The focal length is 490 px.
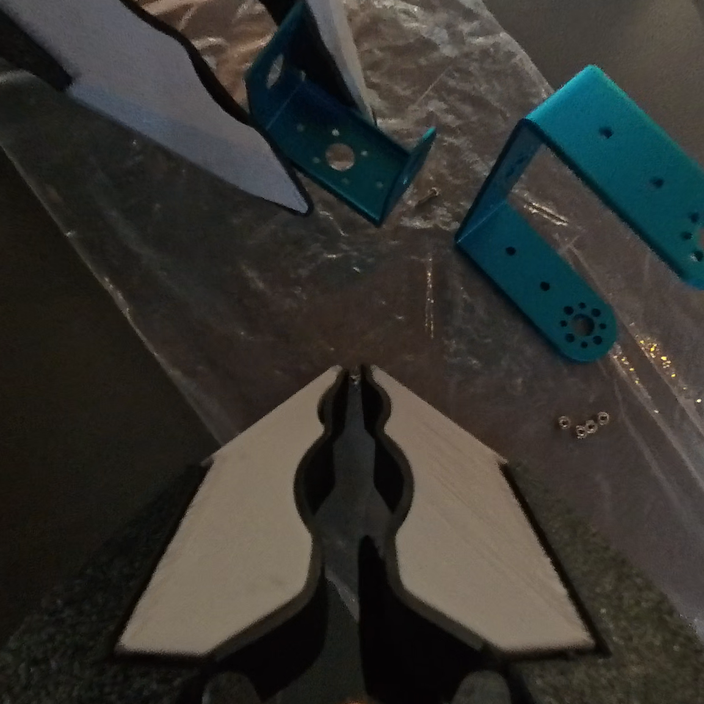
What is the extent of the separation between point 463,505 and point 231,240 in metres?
0.12

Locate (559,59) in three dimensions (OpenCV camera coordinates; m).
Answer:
(0.080, -0.110, 0.206)

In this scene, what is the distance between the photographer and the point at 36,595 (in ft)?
0.42

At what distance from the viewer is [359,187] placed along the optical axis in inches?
5.84

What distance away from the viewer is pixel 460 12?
206 mm

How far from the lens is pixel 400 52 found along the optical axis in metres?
0.20

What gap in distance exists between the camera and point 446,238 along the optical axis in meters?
0.18

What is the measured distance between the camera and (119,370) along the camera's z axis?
15.0cm

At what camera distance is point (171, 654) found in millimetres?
59

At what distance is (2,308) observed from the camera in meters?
0.15

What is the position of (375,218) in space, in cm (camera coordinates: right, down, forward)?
(0.7, -3.6, 14.4)

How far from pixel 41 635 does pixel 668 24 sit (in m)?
0.28

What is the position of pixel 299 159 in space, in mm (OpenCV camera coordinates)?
(-15, -53, 148)

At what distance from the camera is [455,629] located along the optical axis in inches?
2.40
